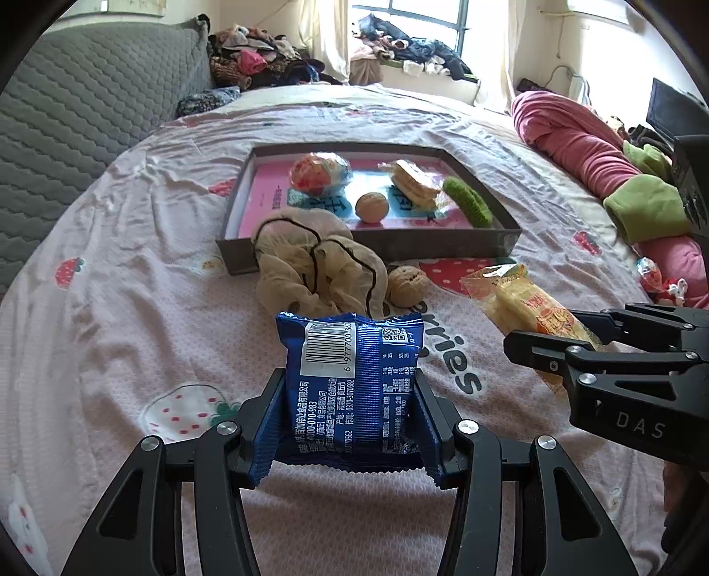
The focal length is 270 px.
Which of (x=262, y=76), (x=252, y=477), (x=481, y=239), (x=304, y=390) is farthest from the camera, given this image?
(x=262, y=76)

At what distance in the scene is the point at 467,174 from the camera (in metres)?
0.334

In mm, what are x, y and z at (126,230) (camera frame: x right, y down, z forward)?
(-287, -95, 255)

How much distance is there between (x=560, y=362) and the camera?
0.321ft

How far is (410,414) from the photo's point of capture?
9.9 cm

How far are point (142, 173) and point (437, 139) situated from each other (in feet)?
1.895

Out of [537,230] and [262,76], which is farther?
[262,76]

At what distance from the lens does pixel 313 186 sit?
26.5 cm

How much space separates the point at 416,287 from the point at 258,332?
0.120m

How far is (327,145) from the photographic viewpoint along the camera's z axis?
14.13 inches

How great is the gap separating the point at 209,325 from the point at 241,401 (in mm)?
67

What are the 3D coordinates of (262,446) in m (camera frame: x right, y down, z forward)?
(-0.027, 0.045, 0.075)

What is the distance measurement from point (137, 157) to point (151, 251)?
421 millimetres

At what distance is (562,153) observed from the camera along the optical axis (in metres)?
0.564

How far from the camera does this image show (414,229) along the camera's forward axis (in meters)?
0.226

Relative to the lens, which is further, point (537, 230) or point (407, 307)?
point (537, 230)

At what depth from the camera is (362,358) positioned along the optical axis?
0.108m

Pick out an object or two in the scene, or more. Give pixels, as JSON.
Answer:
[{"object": "bedsheet", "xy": [111, 319]}]
